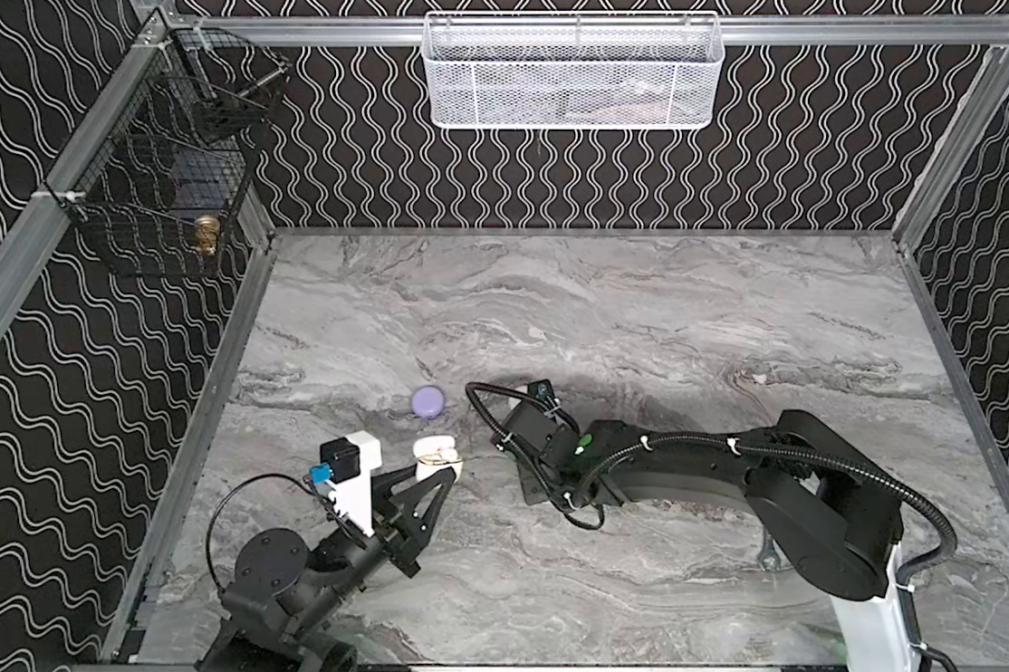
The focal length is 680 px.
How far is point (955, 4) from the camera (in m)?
0.942
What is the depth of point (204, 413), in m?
1.056
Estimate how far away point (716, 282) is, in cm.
117.0
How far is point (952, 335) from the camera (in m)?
1.142
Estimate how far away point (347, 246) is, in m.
1.215
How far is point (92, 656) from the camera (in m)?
0.835
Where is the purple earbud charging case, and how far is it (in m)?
(428, 402), 1.004 m
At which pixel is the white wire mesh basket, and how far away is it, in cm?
(495, 72), 103.8 cm
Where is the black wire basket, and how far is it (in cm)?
(159, 183), 95.8 cm
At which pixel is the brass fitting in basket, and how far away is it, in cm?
(205, 225), 83.2 cm
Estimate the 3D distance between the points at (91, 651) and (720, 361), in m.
0.922
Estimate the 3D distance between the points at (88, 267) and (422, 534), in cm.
50.9
